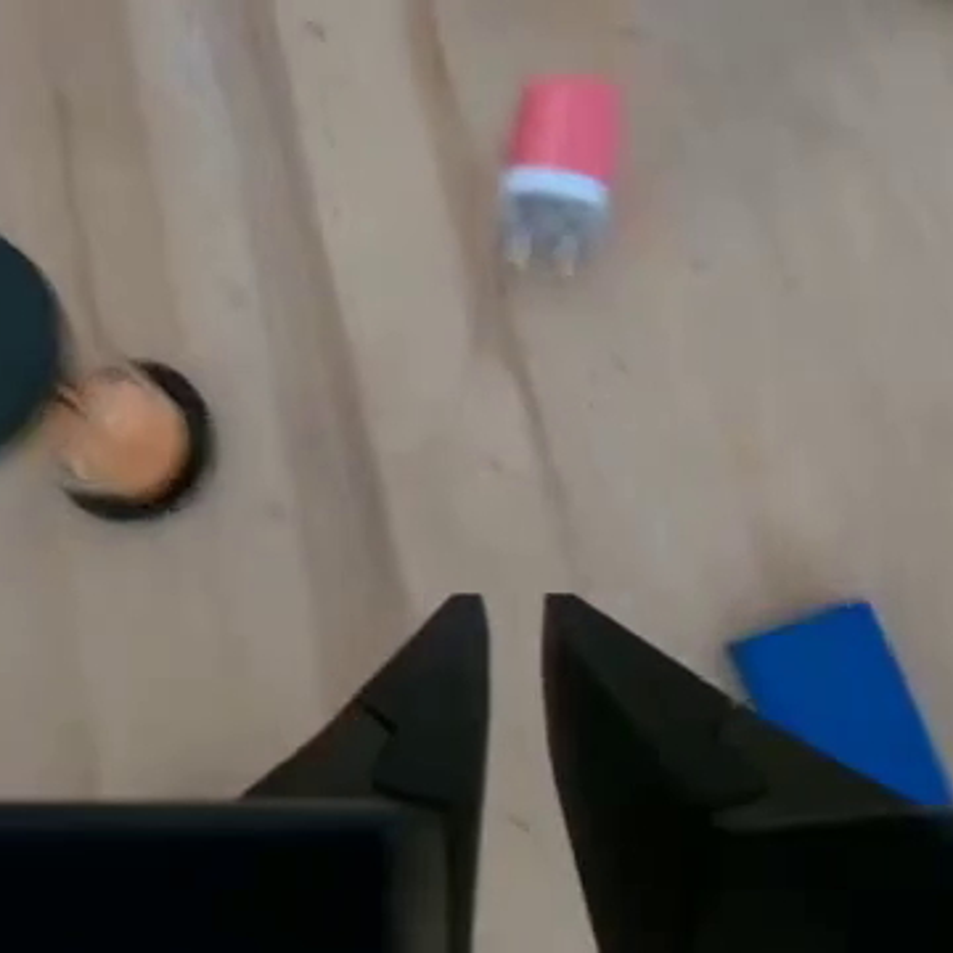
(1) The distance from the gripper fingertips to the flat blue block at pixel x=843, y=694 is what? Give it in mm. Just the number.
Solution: 133
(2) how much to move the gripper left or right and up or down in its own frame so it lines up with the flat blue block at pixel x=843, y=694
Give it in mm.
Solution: 88 right, 64 down
